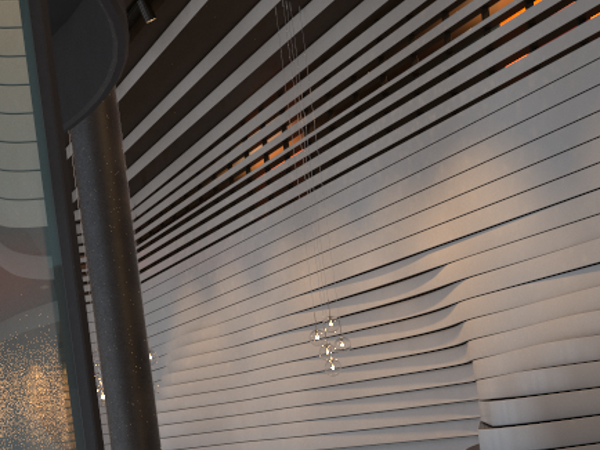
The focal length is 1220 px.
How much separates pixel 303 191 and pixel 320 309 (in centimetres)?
133

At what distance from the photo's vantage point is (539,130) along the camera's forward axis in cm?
1004

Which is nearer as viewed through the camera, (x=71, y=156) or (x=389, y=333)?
(x=389, y=333)

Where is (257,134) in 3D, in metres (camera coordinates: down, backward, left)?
(-1.07, -15.19, 0.52)

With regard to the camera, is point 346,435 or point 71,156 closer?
point 346,435

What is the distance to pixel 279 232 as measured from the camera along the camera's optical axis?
14529 mm

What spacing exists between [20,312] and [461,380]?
10471 mm

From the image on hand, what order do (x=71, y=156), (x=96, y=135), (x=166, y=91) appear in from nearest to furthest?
(x=96, y=135) → (x=166, y=91) → (x=71, y=156)

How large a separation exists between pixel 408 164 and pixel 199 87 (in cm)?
414

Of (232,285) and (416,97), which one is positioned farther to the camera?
(232,285)

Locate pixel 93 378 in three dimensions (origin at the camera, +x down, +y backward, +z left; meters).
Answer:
(0.27, -2.13, 0.36)

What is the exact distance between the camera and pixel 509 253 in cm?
1045

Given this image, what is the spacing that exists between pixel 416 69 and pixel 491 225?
1868 millimetres

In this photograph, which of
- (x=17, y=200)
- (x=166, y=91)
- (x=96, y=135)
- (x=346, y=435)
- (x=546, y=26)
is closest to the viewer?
(x=17, y=200)

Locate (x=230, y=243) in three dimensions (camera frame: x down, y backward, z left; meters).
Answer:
(0.24, -15.94, 0.90)

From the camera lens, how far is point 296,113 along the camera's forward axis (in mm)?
14175

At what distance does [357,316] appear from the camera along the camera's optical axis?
13.3m

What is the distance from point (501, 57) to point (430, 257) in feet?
6.61

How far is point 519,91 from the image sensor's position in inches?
405

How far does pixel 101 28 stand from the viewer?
3.30 metres

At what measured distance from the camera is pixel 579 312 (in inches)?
367

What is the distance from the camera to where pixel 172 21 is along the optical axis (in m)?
13.8

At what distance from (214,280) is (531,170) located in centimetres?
709
